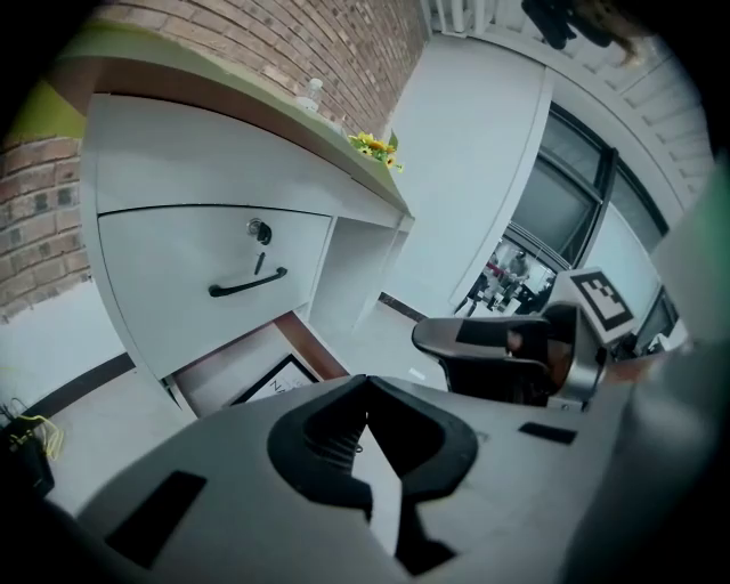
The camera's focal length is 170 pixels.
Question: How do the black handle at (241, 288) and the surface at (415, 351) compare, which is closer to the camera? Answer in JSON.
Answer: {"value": "black handle at (241, 288)"}

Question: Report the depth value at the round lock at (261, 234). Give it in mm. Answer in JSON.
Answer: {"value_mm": 160}

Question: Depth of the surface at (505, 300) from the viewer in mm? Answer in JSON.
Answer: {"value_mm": 1323}

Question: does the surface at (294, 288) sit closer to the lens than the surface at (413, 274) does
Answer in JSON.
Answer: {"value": true}

